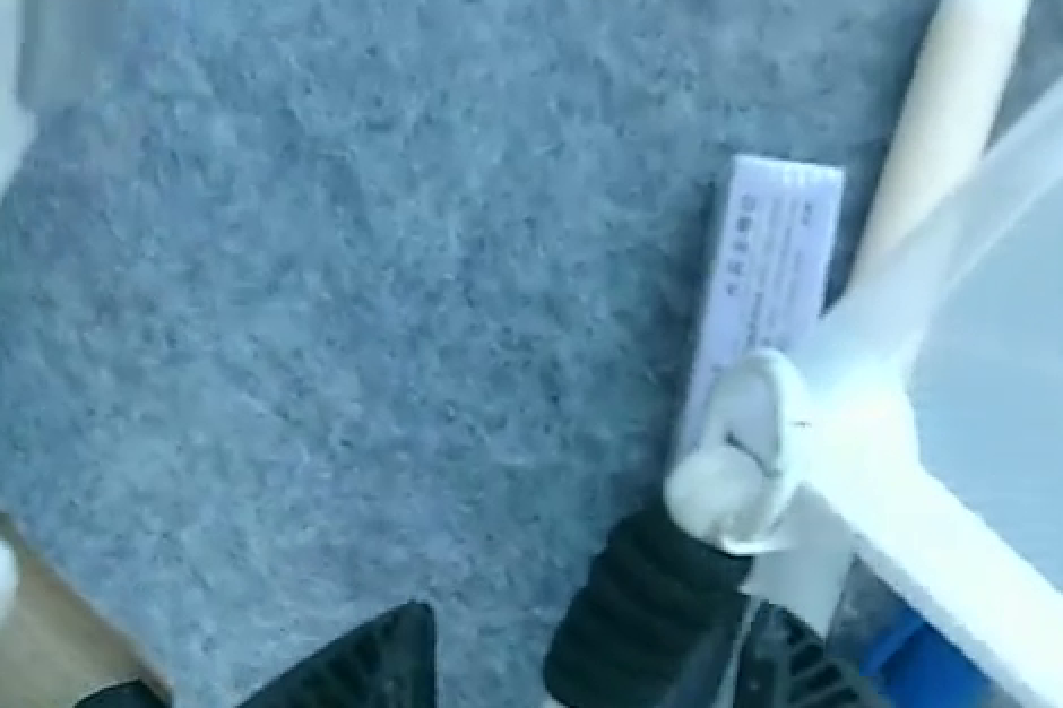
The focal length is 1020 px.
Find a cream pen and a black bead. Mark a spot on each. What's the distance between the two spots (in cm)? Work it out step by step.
Cream pen: at (944, 59), depth ≈ 14.4 cm
Black bead: at (643, 602), depth ≈ 12.8 cm
Difference in the image plane ≈ 8.7 cm
Depth difference = 14.4 - 12.8 = 1.6 cm
Straight-line distance = sqrt(difference in the image plane^2 + depth difference^2) = sqrt(8.7^2 + 1.6^2) = 8.8 cm
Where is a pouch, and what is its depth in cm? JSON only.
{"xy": [1046, 374], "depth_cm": 14.9}
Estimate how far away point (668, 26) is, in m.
0.156
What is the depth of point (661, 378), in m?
0.156
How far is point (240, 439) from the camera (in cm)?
16.6
